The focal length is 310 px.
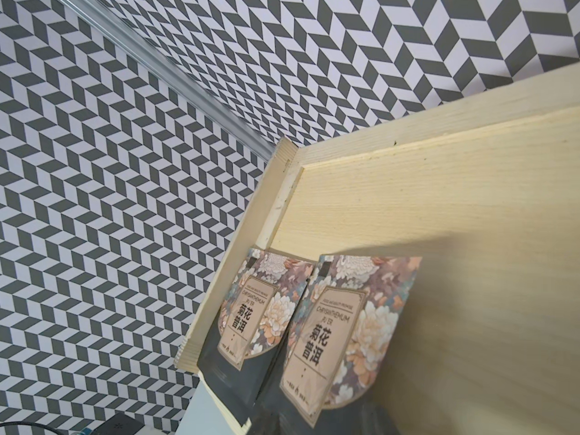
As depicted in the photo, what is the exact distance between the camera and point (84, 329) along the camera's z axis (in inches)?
23.36

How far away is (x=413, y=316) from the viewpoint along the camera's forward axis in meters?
0.113

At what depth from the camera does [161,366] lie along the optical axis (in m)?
0.679

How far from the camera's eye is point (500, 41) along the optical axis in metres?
0.272

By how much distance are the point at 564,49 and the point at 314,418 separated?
321 mm

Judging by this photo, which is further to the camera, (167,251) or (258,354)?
(167,251)

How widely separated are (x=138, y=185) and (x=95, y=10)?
0.922ft

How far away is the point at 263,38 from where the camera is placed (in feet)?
1.390

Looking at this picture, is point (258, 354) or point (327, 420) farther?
point (258, 354)

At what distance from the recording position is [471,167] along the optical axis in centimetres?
12.8

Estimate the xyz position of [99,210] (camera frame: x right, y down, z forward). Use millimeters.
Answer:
(-363, -9, 595)

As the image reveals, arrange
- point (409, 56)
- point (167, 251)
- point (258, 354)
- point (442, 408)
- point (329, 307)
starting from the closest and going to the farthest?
point (442, 408) → point (329, 307) → point (258, 354) → point (409, 56) → point (167, 251)

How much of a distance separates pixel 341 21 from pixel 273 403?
0.346 metres

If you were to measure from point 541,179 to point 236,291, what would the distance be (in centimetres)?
17.9

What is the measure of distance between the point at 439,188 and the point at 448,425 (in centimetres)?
8.7

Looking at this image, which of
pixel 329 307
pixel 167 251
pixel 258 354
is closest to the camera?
pixel 329 307

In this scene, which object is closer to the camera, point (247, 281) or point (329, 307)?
point (329, 307)

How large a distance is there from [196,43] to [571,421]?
58.1 cm

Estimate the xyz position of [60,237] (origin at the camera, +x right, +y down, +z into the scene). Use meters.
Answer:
(-0.417, 0.037, 0.563)

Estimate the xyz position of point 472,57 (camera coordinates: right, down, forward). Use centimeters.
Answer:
(17.2, -14.0, 29.7)

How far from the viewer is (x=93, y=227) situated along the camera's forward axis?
1.938ft

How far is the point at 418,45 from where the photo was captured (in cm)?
31.5

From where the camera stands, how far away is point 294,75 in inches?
17.92
